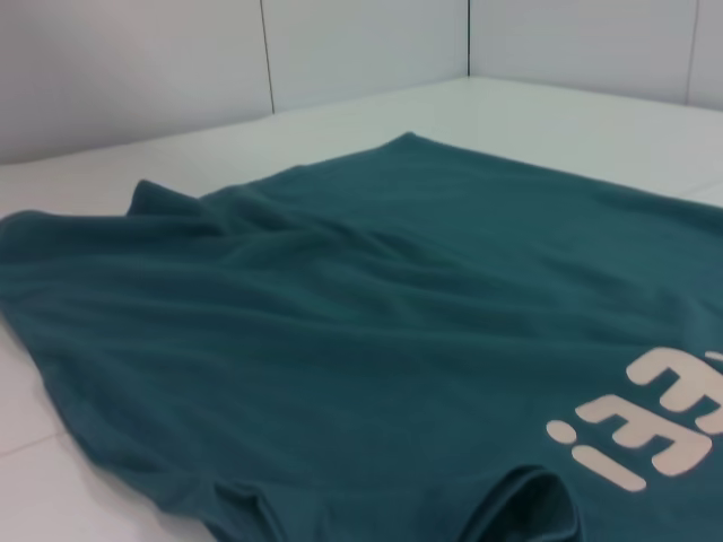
The range from the camera to point (540, 456) is 290 mm.
Point (36, 306) lies at roughly 452 mm from the camera.
Point (452, 518) and point (180, 150) are 670 mm apart.
From the viewpoint, point (180, 150) is farther than point (98, 436) by approximately 501 mm.
